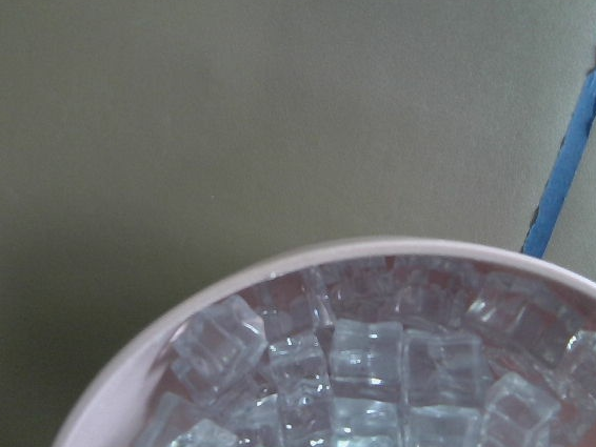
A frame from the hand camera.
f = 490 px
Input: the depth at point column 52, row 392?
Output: ~9.1 in
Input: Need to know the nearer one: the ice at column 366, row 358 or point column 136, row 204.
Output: the ice at column 366, row 358
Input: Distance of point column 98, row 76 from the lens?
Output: ~8.0 in
